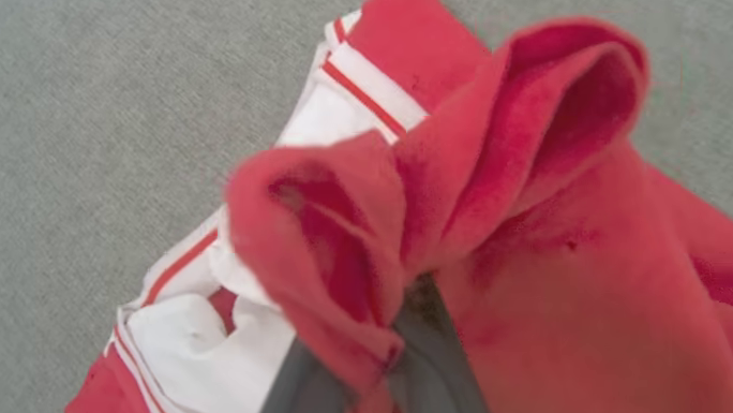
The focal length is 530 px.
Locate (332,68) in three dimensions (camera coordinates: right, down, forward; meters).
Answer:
(-0.012, -0.047, 0.177)

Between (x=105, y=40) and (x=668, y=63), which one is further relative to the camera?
(x=105, y=40)

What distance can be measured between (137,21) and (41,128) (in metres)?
0.067

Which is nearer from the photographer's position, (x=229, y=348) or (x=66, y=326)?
(x=229, y=348)

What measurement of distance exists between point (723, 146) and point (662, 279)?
6.9 cm

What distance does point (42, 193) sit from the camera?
239 mm

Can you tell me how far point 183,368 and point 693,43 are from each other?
198 mm

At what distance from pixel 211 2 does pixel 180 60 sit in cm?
3.1

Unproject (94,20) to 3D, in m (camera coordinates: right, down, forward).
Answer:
(-0.133, -0.090, 0.252)

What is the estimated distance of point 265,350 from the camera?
6.01 inches

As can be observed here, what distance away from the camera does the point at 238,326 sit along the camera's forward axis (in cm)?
16.0

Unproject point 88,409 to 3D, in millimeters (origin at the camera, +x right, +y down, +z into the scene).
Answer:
(-100, 73, 198)

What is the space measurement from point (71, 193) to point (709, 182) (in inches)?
9.78

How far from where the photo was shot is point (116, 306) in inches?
8.52

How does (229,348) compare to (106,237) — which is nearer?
(229,348)

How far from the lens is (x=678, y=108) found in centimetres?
17.4

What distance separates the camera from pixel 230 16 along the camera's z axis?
23.2 centimetres

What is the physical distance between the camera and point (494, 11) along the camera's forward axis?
7.87 inches

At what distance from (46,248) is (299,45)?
14.1 cm

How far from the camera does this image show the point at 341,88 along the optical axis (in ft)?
0.573

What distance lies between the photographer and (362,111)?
6.73 inches
